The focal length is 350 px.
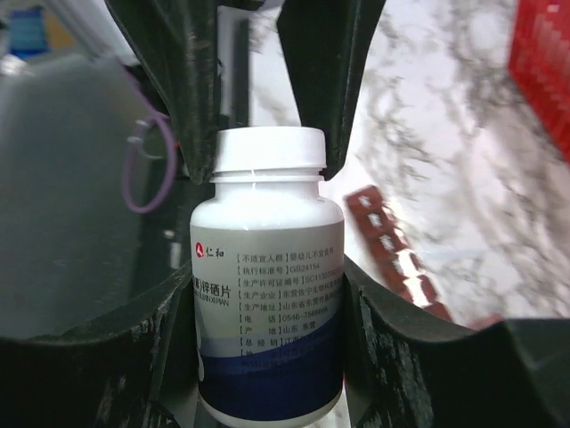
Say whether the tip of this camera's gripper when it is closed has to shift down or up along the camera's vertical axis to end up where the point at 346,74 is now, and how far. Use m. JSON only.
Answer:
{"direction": "up", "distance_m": 0.064}

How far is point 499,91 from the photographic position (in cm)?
43.7

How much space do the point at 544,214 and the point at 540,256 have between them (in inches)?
1.87

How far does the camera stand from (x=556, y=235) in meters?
0.344

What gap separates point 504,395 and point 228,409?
0.272 ft

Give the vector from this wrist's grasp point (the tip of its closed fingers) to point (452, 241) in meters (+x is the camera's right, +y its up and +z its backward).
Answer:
(0.181, -0.007, -0.218)

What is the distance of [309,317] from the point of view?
0.323ft

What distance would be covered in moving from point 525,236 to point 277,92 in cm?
38.2

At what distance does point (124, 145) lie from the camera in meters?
0.566

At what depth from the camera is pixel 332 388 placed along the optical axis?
107mm

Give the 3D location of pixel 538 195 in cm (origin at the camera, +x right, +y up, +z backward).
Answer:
(26.6, 2.1, -36.6)

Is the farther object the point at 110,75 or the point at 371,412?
the point at 110,75

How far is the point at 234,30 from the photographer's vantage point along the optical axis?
2.110 feet

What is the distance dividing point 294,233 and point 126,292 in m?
0.409

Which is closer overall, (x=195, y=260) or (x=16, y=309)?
(x=195, y=260)

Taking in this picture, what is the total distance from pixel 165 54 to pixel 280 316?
0.086 m

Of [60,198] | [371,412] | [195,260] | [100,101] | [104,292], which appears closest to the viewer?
[371,412]

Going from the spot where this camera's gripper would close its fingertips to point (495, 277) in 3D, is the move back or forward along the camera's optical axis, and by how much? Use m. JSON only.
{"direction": "forward", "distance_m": 0.191}

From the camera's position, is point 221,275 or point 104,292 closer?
point 221,275

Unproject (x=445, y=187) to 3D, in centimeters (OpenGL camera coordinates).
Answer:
(18.0, 3.2, -39.7)

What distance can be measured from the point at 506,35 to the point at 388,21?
168mm

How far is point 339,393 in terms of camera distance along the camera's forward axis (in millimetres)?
112

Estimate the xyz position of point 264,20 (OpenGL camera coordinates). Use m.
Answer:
(-0.042, 0.354, -0.631)

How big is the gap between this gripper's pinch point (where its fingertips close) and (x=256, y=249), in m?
0.056

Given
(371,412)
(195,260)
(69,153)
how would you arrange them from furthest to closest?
(69,153), (195,260), (371,412)

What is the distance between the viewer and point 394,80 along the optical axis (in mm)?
487

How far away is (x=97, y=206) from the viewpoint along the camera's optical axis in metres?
0.520
